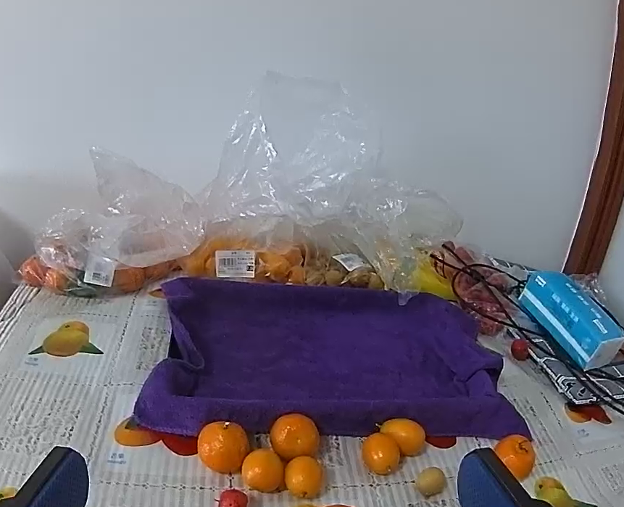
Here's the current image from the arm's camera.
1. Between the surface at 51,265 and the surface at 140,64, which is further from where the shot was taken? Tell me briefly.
Looks like the surface at 140,64.
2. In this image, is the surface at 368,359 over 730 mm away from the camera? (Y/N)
N
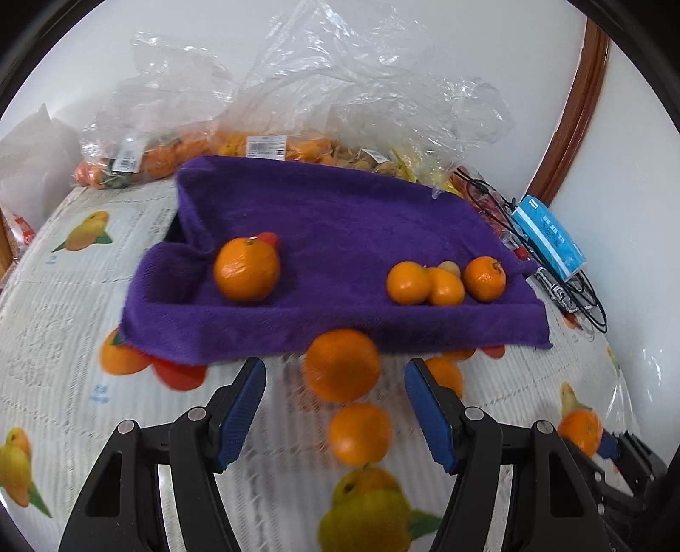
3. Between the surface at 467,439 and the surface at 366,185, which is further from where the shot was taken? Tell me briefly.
Looks like the surface at 366,185.
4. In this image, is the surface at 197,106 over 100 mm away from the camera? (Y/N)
Y
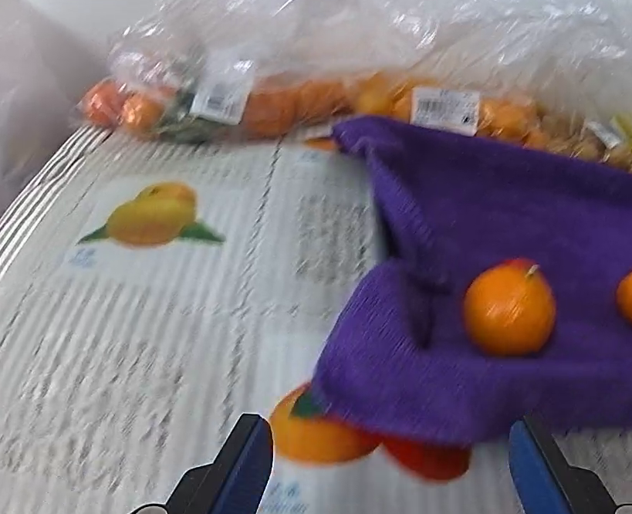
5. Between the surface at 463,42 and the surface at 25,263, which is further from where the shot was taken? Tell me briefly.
Looks like the surface at 463,42.
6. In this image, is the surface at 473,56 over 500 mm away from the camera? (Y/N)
N
